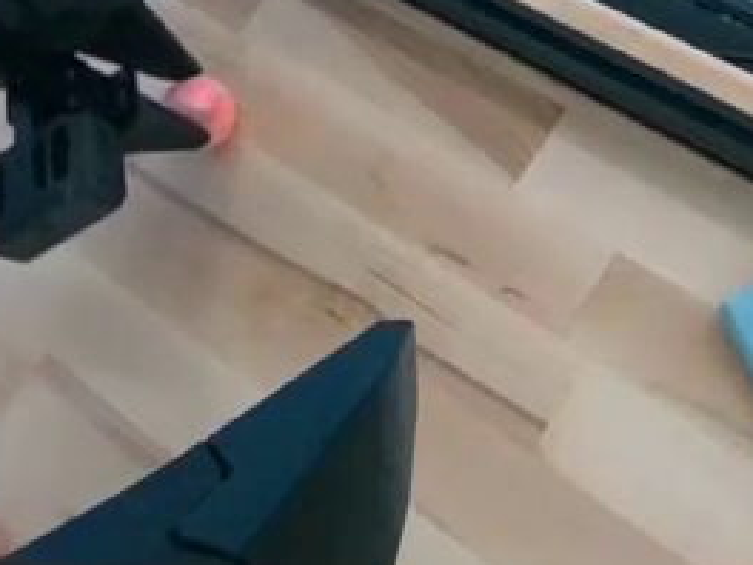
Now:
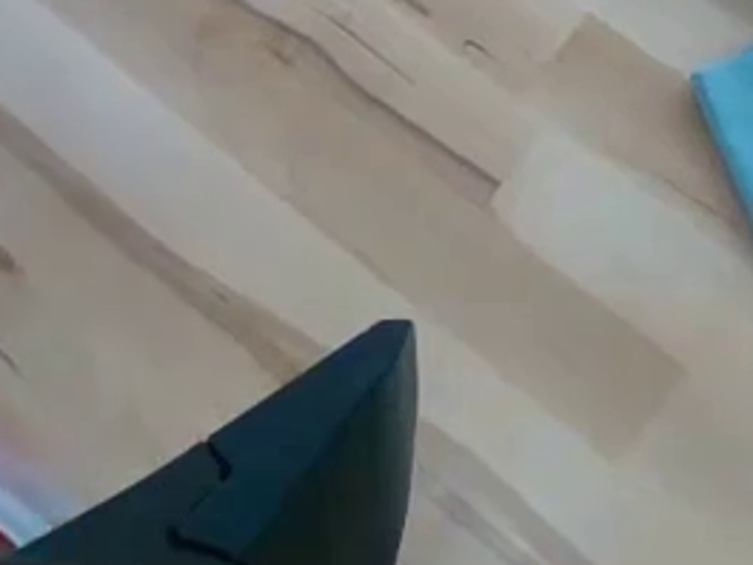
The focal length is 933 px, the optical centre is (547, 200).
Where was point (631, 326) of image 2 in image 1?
[686, 562]
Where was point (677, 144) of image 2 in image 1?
[712, 373]
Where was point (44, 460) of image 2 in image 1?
out of view
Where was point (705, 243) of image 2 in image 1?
[751, 471]
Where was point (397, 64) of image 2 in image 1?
[442, 314]
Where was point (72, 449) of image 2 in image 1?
out of view
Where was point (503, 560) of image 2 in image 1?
out of view
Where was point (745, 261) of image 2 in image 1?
out of view
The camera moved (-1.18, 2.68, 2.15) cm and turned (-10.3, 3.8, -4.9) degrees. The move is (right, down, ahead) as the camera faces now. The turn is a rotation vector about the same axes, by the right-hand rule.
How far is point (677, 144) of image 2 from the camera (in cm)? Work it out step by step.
In image 1: (712, 373)
Lens distortion: small
With the camera's turn undone = (712, 373) rotated by (10.3, -3.8, 4.9) degrees = (639, 213)
Shift in y = 213 − 144 = 69 px
Pixels from centre = 213 − 200 = 13 px
Depth = (focal length × move down − pixels from centre × move ahead) ÷ shift = (933 × 2.68 − 13 × 2.15) ÷ 69 = (2500.44 − 27.95) ÷ 69 = 2472.49 ÷ 69 = 35.8 cm
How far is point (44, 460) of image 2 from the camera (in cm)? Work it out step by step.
In image 1: out of view, so can't triangulate
Depth by eye ≈ 36.5 cm
